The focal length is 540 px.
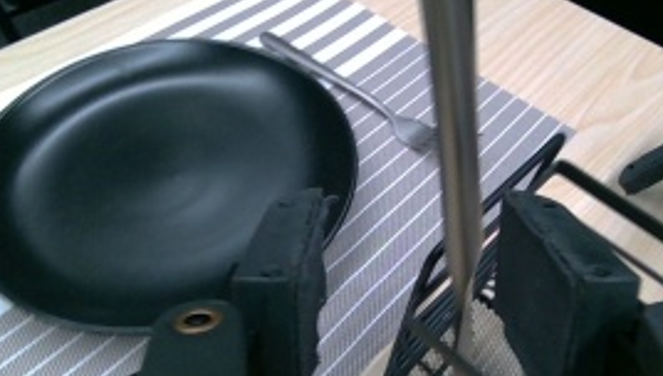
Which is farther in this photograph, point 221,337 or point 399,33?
point 399,33

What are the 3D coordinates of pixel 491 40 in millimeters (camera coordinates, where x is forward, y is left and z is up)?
(422, -127, 117)

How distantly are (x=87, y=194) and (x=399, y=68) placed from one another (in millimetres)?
227

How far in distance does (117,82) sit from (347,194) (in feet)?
0.574

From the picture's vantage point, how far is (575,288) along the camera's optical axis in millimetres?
74

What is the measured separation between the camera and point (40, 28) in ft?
4.451

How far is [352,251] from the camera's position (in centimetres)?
30.0

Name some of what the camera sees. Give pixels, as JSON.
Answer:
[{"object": "knife", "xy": [446, 97]}]

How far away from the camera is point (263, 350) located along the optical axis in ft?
0.255

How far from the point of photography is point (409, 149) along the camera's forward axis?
1.146 ft

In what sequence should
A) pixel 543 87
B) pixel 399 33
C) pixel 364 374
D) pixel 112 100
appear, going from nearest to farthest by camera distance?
pixel 364 374
pixel 112 100
pixel 543 87
pixel 399 33

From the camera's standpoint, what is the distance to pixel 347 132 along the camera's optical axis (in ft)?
1.046

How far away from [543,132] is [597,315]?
31.3 cm

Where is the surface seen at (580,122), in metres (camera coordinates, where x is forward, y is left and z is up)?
(0.369, -0.176, 0.046)

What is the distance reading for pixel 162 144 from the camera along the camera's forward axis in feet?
1.095

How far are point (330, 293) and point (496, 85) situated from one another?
20.8cm

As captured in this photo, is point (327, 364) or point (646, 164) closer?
point (327, 364)

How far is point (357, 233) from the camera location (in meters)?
0.307
